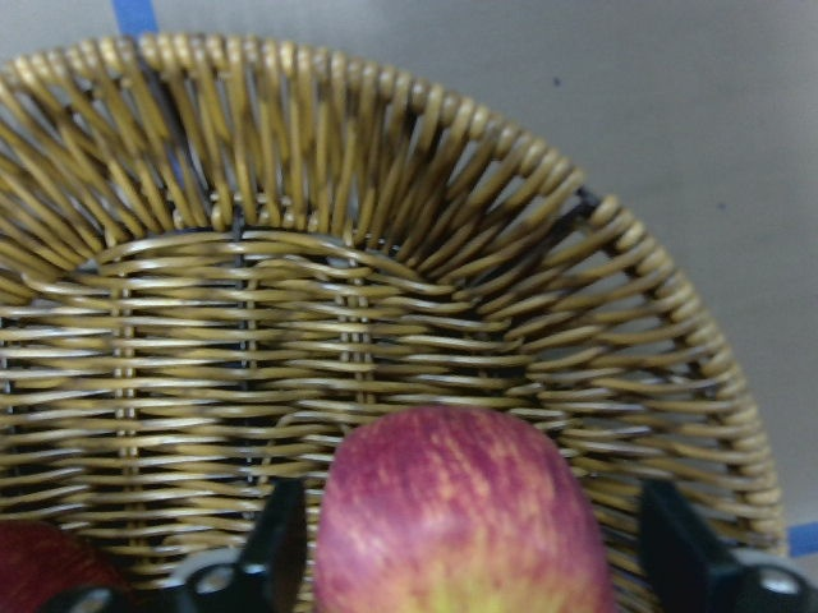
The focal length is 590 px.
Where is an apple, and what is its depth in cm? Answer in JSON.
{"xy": [455, 511], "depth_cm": 9.5}
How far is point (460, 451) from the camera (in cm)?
10.0
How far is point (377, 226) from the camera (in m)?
0.145
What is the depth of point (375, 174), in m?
0.136
